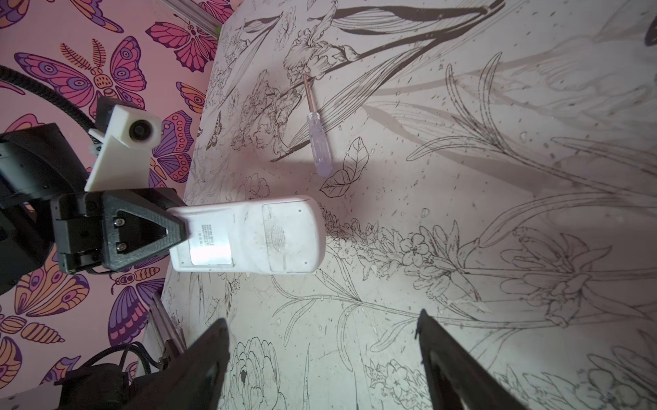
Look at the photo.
| gripper lateral delta to the battery cover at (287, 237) | left: 0.9 inches |
| the white remote control left-right relation to gripper | left |
| the battery cover z-depth | 6.6 inches |
| fingers to the white remote control forward along the gripper's axis | 3.4 inches |
